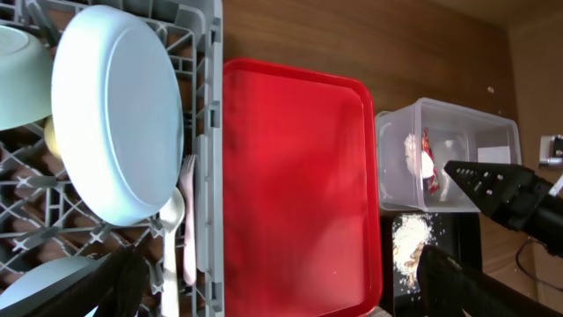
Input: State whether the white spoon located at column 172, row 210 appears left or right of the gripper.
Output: Left
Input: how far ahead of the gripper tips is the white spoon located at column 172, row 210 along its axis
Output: 203 mm
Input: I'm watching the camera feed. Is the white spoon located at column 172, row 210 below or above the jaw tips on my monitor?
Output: Above
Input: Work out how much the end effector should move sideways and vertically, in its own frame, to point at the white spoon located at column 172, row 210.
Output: Left by 128 mm; down by 129 mm
